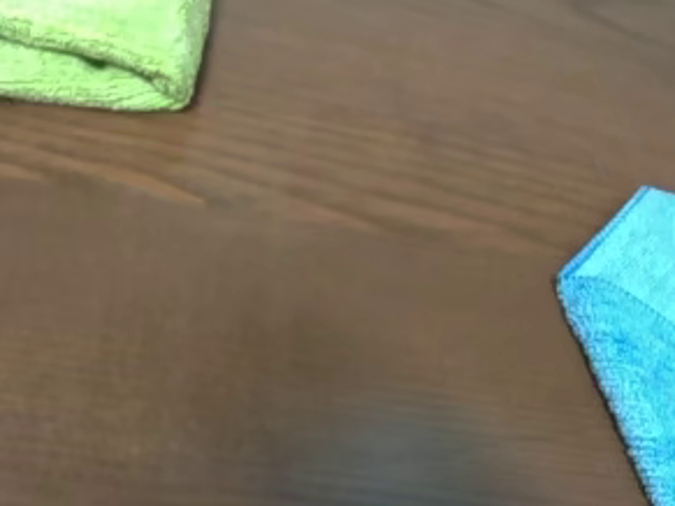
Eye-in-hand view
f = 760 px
In camera coordinates, the spot at pixel (553, 251) has a depth of 33.6 cm.
Of the spot at pixel (462, 170) and the spot at pixel (28, 275), the camera is closer to the spot at pixel (28, 275).
The spot at pixel (12, 421) is at a depth of 24.7 cm.
From where the picture was taken, the spot at pixel (509, 89) is about 42.1 cm away.
Seen from the camera, the spot at pixel (434, 163) lies at a depth of 36.5 cm.
